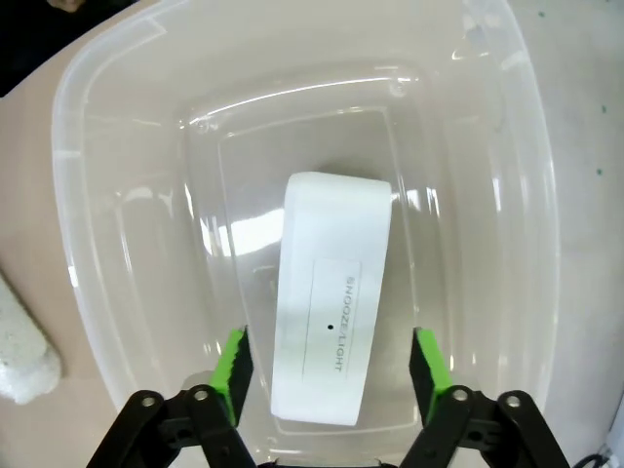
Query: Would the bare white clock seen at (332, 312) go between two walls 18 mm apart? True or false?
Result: False.
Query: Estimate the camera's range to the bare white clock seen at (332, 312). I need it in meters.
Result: Its depth is about 0.158 m.
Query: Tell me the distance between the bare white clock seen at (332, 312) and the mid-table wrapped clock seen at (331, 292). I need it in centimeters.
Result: 0.9 cm
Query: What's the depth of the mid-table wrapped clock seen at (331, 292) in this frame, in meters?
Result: I'd say 0.156 m.
